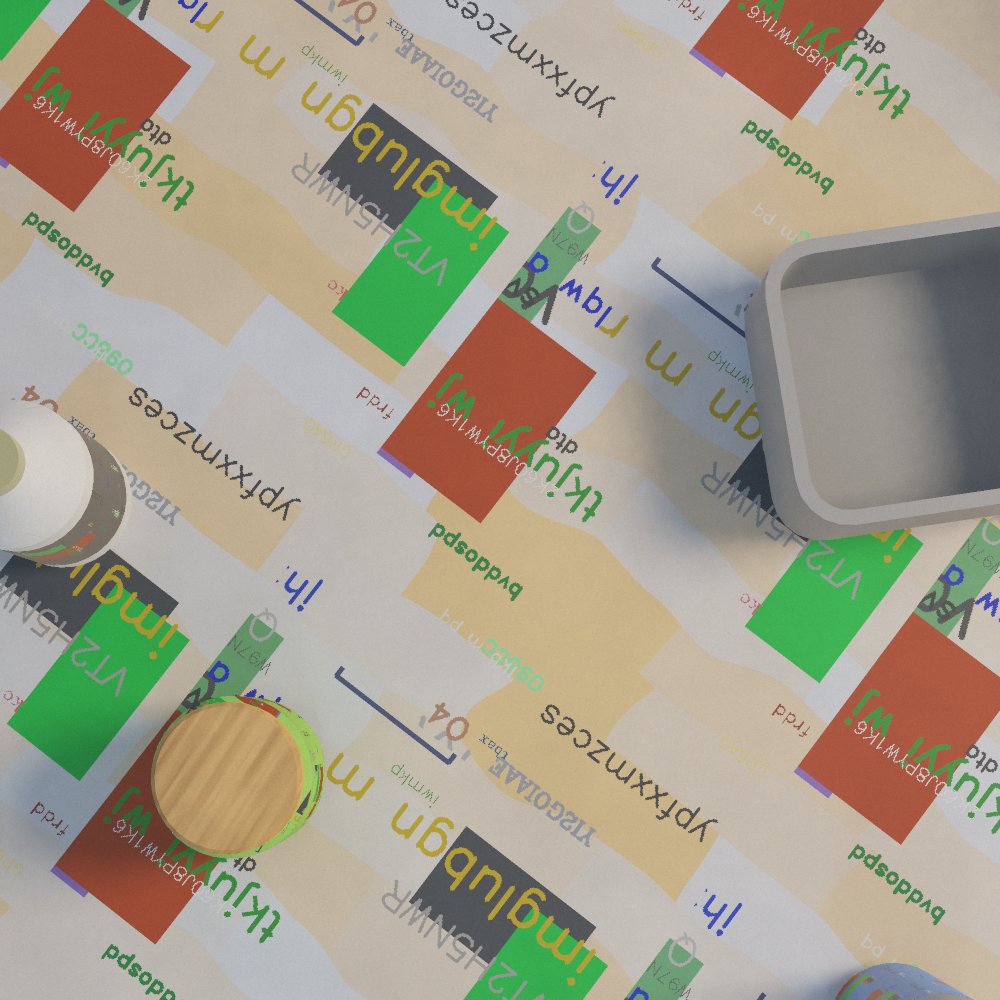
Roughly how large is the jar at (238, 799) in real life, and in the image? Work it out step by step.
Real span ≈ 7.5 cm
Opposite edges: (238, 696), (238, 857)
Span in the image = 857 − 696 = 161 px
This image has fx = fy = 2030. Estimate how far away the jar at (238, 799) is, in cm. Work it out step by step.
Distance from the camera = focal length × real span ÷ span in the image = 2030 × 7.5 ÷ 161 = 94.6 cm
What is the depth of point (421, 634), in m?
1.033
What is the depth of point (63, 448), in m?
0.917
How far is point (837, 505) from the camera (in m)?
1.038
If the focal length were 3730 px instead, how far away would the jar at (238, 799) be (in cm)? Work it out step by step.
Distance from the camera = focal length × real span ÷ span in the image = 3730 × 7.5 ÷ 161 = 173.8 cm
